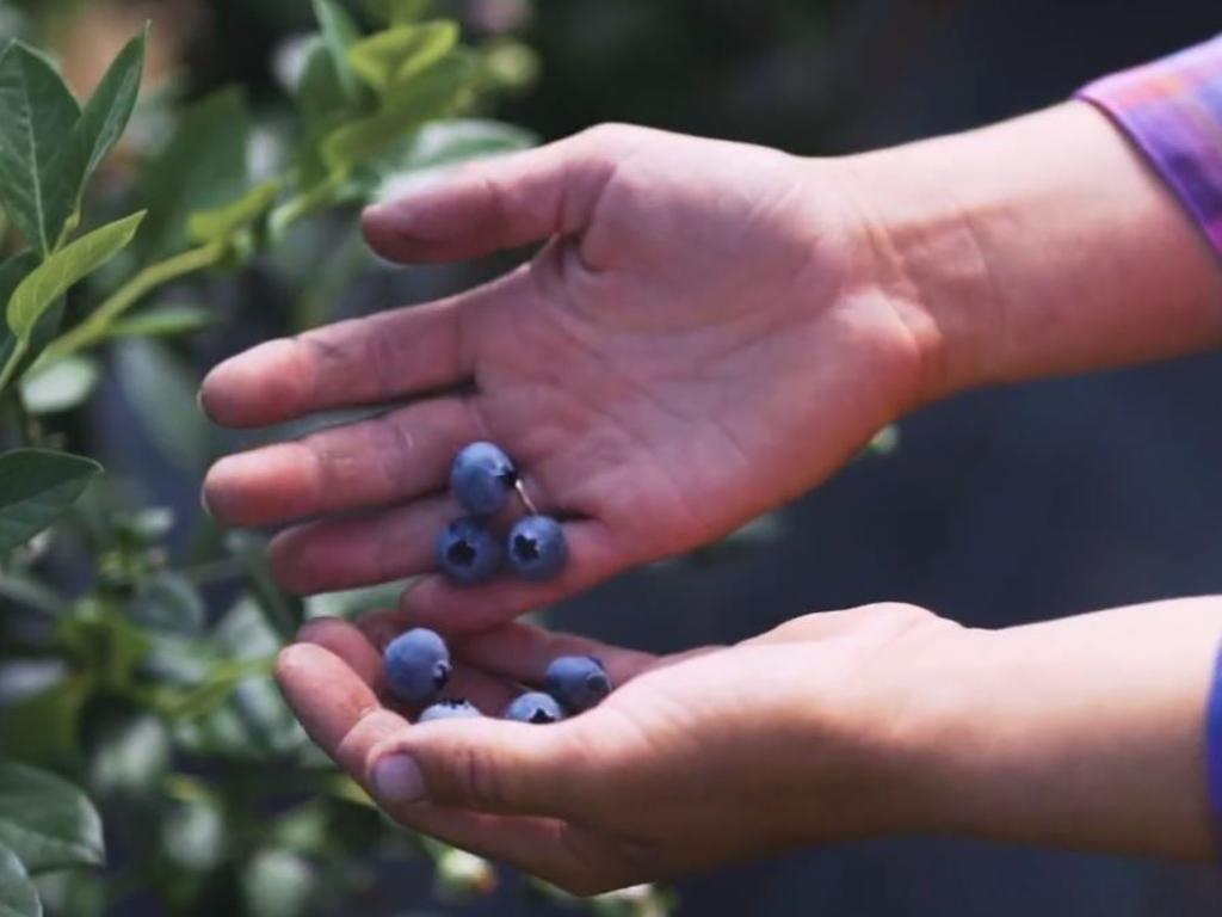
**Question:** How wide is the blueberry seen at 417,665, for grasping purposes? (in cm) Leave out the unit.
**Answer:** 1.5

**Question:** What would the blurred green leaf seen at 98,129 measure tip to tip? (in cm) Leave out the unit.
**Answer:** 4.3

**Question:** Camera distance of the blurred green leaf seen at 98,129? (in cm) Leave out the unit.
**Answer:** 64.3

